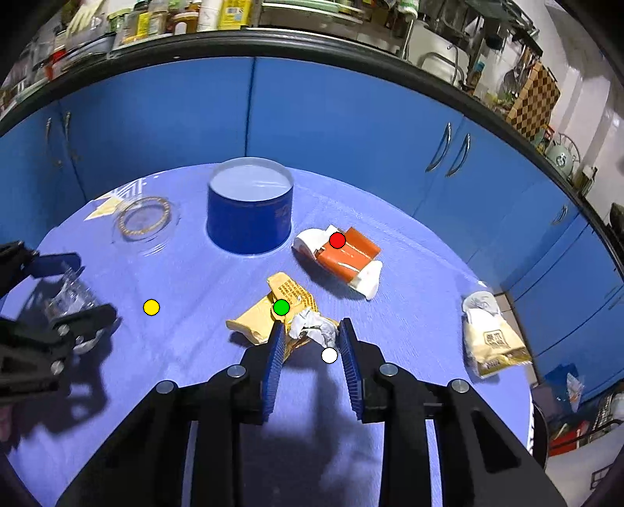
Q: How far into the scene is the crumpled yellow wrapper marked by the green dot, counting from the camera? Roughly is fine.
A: Around 14 cm.
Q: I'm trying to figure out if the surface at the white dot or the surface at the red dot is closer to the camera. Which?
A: The surface at the white dot is nearer the lens.
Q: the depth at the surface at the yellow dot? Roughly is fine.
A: Looks like 15 cm.
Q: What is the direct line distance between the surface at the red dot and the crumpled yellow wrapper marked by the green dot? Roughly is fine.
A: My estimate is 7 cm.
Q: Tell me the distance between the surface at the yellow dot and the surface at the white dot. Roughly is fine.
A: About 13 cm apart.
